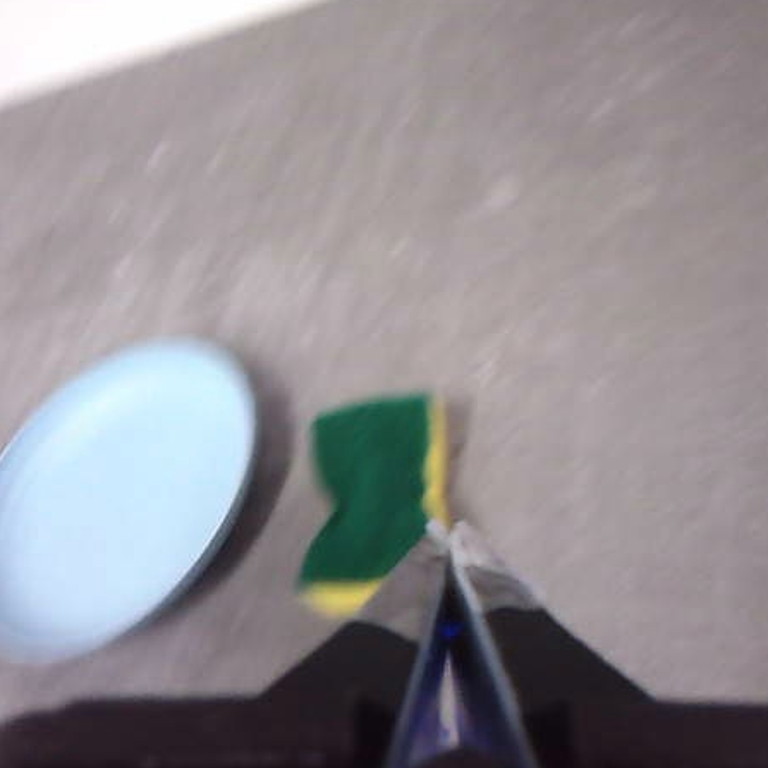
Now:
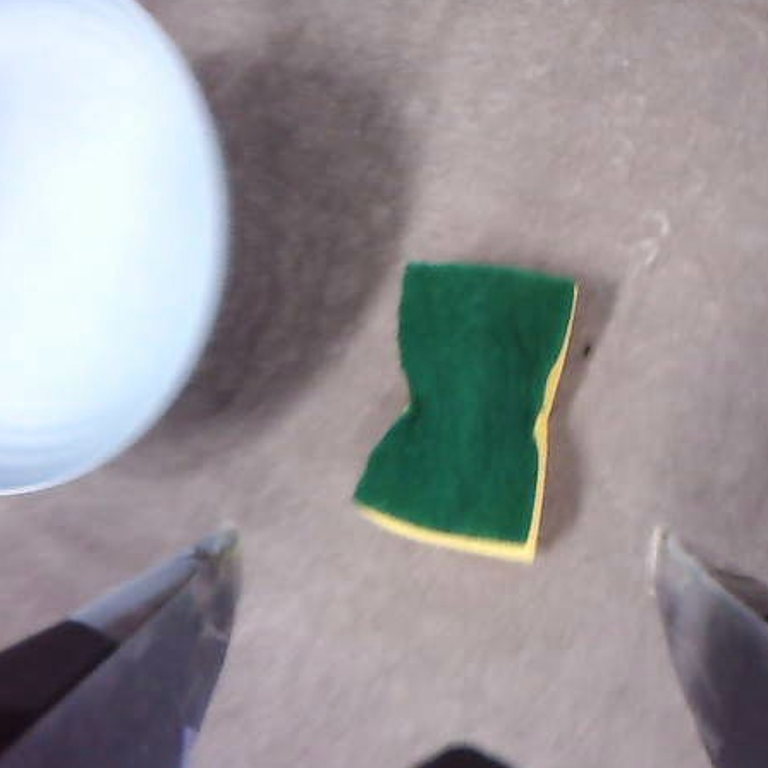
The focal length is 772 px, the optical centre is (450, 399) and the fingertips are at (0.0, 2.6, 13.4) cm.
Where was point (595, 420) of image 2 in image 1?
[476, 490]
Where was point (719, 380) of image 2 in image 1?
[553, 440]
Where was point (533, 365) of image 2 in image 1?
[413, 454]
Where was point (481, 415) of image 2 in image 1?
[378, 497]
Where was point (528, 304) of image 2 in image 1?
[399, 416]
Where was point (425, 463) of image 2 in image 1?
[345, 541]
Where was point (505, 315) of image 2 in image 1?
[385, 427]
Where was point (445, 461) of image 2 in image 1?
[359, 534]
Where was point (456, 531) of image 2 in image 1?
[372, 576]
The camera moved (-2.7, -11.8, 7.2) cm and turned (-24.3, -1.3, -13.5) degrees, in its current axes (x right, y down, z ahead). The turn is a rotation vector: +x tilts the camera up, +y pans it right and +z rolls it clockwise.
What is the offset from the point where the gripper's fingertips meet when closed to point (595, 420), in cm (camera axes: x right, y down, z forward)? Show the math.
Match in image 1: (476, 490)
Lens distortion: small
With the camera's turn undone = (476, 490) rotated by (24.3, 1.3, 13.5) degrees = (512, 164)
Shift in y = 164 - 420 = -256 px
Pixels from centre = 164 - 399 = -235 px
Depth = (focal length × move down - pixels from centre × move ahead) / shift = (772 × (-11.8) - (-235) × 7.2) / (-256) = (-9109.6 - (-1692)) / (-256) = -7417.6 / (-256) = 29.0 cm
Right of the camera = (x - centre x) × depth / focal length = (595 - 450) × 29.0 / 772 = 5.4 cm
Down from the camera = (y - centre y) × depth / focal length = (420 - 399) × 29.0 / 772 = 0.8 cm
Offset = (right, down, depth) - fingertips = (5.4, 0.8, 29.0) - (0.0, 2.6, 13.4) = (5.4, -1.8, 15.6) cm
Would the fingertips close on that exact spot? no
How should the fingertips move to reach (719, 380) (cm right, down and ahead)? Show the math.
Match in image 1: (553, 440)
Lens distortion: small
With the camera's turn undone = (553, 440) rotated by (24.3, 1.3, 13.5) degrees = (606, 129)
Shift in y = 129 - 380 = -251 px
Pixels from centre = 129 - 399 = -270 px
Depth = (focal length × move down - pixels from centre × move ahead) / shift = (772 × (-11.8) - (-270) × 7.2) / (-251) = (-9109.6 - (-1944)) / (-251) = -7165.6 / (-251) = 28.5 cm
Right of the camera = (x - centre x) × depth / focal length = (719 - 450) × 28.5 / 772 = 9.9 cm
Down from the camera = (y - centre y) × depth / focal length = (380 - 399) × 28.5 / 772 = -0.7 cm
Offset = (right, down, depth) - fingertips = (9.9, -0.7, 28.5) - (0.0, 2.6, 13.4) = (9.9, -3.3, 15.1) cm
Would the fingertips close on that exact spot? no
